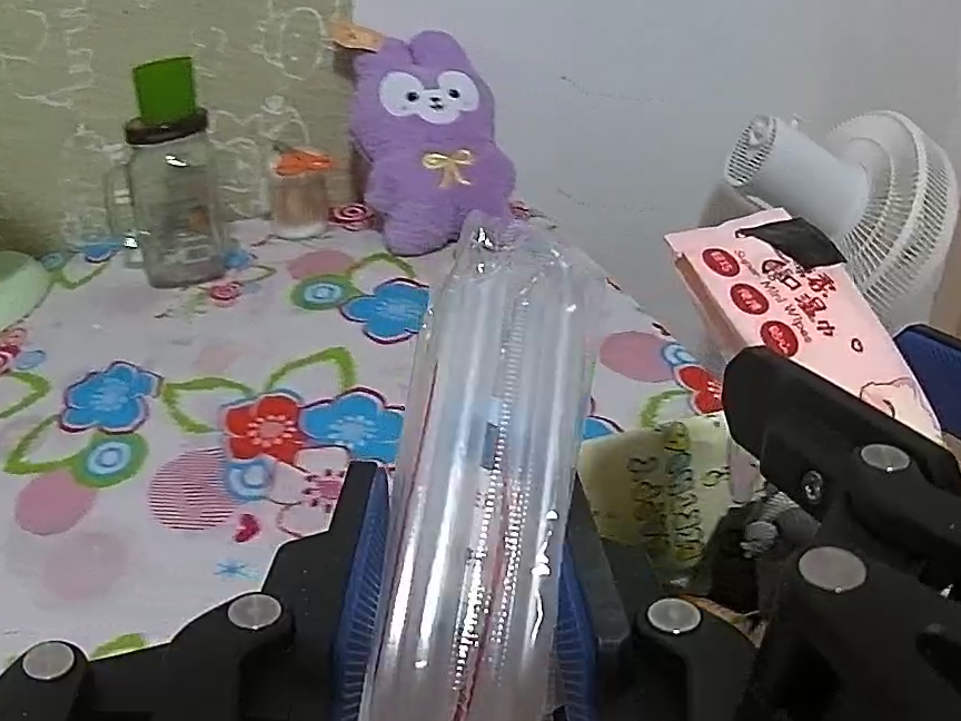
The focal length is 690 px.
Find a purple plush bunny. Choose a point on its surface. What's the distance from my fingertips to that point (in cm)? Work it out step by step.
Where the fingertips would meet: at (454, 487), depth ≈ 13.1 cm
Purple plush bunny: at (420, 114), depth ≈ 58.9 cm
Ahead = object depth − fingertip depth = 58.9 − 13.1 = 45.8 cm
Right of the fingertips ≈ -3.0 cm
Down from the fingertips ≈ -20.7 cm
Total distance = √(ahead² + right² + down²) = √(45.8² + (-3.0)² + (-20.7)²) = 50.4 cm
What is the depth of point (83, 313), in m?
0.52
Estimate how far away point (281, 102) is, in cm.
65.0
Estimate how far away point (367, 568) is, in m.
0.09
